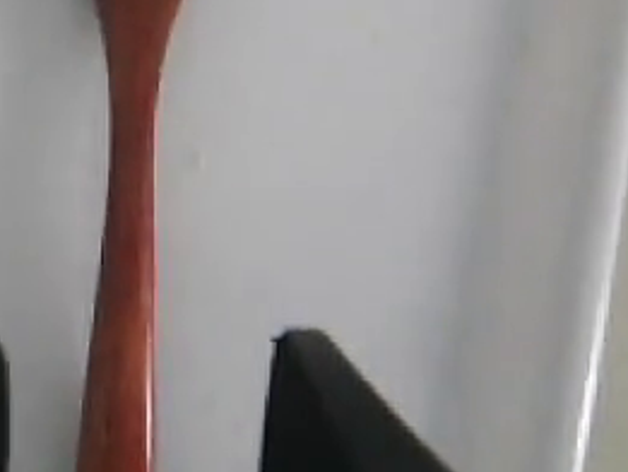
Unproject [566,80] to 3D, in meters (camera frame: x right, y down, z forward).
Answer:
(0.052, -0.032, 0.254)

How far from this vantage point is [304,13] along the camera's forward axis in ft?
0.807

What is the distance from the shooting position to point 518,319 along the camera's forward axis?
248 millimetres

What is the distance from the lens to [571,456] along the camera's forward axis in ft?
0.799

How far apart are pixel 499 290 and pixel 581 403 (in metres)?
0.026

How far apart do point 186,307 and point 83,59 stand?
5.4cm

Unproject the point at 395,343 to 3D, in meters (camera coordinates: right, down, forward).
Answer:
(0.016, 0.021, 0.243)

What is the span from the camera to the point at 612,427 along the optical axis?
0.249 m

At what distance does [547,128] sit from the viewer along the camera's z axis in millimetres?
252

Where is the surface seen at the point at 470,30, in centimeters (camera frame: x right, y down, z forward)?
(3.3, -4.3, 25.2)

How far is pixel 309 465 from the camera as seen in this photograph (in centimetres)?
9.9

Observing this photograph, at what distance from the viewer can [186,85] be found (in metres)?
0.240

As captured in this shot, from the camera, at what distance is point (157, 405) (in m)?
0.232

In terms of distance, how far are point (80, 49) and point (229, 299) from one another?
59 mm

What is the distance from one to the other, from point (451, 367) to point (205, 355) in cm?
4.8

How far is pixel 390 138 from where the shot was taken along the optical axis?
24.7 centimetres

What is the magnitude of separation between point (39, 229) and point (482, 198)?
0.090 meters

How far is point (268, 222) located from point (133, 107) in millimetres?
36
